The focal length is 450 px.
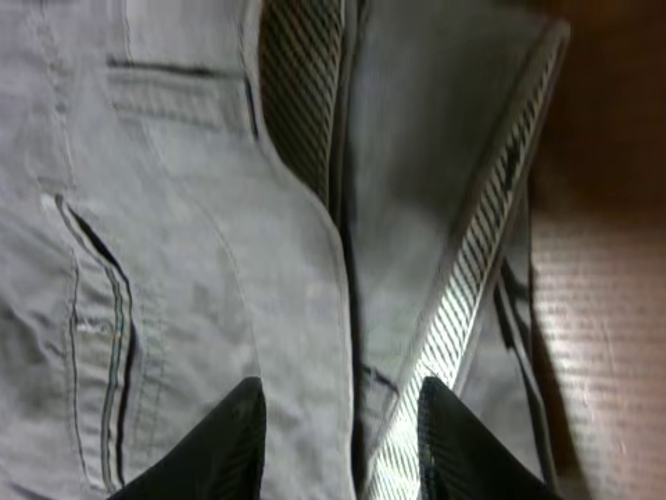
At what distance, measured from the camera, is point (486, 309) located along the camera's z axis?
11.9 centimetres

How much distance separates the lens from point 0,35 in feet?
0.513

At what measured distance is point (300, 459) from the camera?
160mm

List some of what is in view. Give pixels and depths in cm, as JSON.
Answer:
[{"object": "striped inner waistband", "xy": [459, 320], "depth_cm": 12.1}]

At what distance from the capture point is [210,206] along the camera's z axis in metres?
0.139

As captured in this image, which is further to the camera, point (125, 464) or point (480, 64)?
point (125, 464)

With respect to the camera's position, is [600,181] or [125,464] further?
[125,464]

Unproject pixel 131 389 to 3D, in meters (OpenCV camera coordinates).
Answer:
(-0.081, 0.056, 0.183)

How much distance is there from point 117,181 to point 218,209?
40mm

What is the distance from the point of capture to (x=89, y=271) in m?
0.172

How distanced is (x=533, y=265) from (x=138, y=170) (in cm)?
12.2

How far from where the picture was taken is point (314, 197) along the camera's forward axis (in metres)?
0.123

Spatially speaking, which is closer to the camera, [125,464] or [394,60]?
[394,60]

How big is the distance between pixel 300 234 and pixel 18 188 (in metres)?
0.121

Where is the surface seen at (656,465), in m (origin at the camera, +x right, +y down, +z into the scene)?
(0.090, 0.060, 0.122)

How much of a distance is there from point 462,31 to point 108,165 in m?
0.116

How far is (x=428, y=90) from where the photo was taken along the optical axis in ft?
0.338

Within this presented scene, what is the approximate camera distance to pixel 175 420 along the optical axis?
0.592 feet
